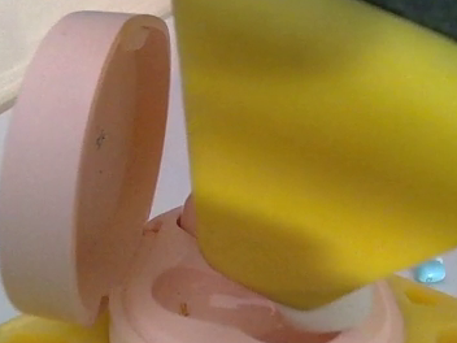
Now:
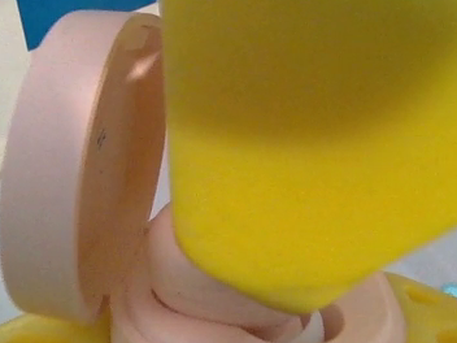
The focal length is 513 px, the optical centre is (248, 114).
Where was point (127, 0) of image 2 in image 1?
out of view
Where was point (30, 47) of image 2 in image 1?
out of view
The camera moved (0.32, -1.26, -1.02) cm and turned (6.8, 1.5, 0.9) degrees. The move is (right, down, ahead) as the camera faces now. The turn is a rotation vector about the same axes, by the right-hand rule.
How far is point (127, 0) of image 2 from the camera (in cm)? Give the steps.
Match in image 1: out of view, so can't triangulate
Estimated depth ≈ 76.5 cm
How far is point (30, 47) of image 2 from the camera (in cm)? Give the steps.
Match in image 1: out of view, so can't triangulate
Estimated depth ≈ 62.7 cm
